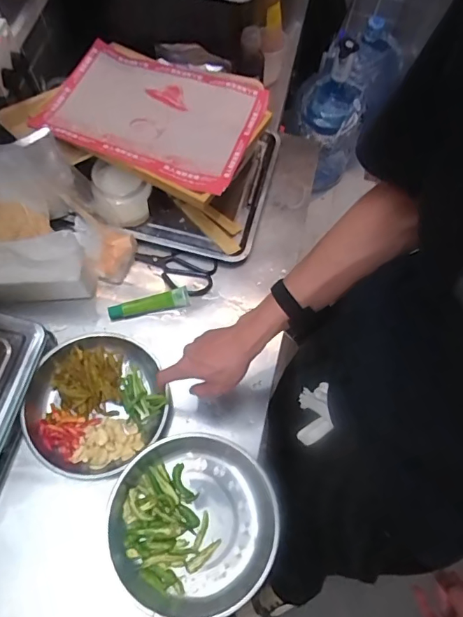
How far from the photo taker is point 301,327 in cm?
68.0

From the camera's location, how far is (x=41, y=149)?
0.762m

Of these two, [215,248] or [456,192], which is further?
[215,248]

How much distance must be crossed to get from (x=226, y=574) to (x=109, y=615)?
0.179 m

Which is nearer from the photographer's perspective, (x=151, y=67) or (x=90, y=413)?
(x=90, y=413)

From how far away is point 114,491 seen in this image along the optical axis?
2.318 feet

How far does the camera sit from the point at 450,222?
0.482 m

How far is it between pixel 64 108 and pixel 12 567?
2.600 ft

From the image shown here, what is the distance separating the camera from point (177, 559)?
68.7cm

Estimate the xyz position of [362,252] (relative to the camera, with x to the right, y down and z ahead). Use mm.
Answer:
(154, -65, 542)

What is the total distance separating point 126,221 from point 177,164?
157mm

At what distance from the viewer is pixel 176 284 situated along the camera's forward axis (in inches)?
34.70

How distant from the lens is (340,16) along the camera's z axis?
183.0 cm

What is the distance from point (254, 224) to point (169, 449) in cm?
45.8

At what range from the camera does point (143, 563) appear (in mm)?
672

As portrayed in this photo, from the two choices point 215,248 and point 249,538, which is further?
point 215,248

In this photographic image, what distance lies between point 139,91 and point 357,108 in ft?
3.364

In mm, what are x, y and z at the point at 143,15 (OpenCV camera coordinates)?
(-199, -657, 1035)

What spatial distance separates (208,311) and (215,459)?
0.272 m

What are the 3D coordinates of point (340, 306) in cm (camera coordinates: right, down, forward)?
(13.2, -0.2, 55.7)

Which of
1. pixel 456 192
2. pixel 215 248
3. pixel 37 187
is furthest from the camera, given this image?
pixel 215 248

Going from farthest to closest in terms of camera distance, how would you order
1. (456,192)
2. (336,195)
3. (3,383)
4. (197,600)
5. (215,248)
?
(336,195)
(215,248)
(3,383)
(197,600)
(456,192)

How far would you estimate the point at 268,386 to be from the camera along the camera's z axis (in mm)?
861
